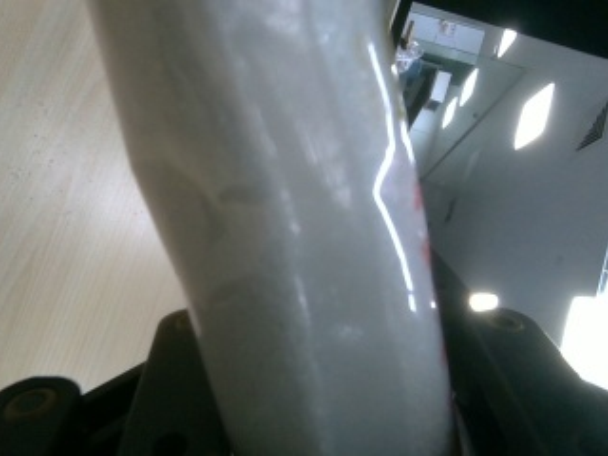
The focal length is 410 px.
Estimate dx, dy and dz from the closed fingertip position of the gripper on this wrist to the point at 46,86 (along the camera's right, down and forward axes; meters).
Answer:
(-0.134, -0.079, 0.090)

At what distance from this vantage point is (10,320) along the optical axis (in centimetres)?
22.9

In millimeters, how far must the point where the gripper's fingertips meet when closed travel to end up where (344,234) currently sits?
52

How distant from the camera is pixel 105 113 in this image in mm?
259

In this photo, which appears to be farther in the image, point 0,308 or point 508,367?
point 0,308

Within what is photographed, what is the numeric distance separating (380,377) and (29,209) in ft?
0.74

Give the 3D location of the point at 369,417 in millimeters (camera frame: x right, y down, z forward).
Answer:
(10, 28, 62)

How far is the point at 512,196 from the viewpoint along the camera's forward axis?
2.95 metres

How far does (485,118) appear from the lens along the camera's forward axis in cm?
317.9

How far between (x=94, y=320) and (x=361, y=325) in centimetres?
32.9

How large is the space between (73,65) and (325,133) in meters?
0.22

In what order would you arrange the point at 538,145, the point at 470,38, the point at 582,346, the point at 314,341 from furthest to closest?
the point at 470,38 → the point at 538,145 → the point at 582,346 → the point at 314,341

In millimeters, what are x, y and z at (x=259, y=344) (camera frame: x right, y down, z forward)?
(-7, 17, 60)

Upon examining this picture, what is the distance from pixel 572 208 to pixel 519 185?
44.4 cm

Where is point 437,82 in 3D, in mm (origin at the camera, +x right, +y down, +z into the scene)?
(1020, -1111, 3200)

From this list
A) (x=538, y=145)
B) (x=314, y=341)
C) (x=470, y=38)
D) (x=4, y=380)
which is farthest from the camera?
(x=470, y=38)

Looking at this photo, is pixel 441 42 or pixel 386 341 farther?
pixel 441 42

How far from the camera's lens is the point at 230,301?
60 mm

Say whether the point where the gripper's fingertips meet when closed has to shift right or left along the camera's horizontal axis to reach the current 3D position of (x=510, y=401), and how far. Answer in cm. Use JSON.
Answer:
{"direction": "right", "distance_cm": 2.5}

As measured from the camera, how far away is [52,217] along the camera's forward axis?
238 millimetres

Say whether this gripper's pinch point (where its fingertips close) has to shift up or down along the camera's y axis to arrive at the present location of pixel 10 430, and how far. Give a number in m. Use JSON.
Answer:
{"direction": "down", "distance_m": 0.021}

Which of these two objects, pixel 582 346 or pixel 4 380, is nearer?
pixel 4 380

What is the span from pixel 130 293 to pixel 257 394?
366 millimetres

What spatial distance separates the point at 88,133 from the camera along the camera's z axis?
248 mm

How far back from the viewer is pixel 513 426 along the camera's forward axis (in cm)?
5.5

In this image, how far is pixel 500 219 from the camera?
9.824 ft

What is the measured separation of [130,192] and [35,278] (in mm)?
106
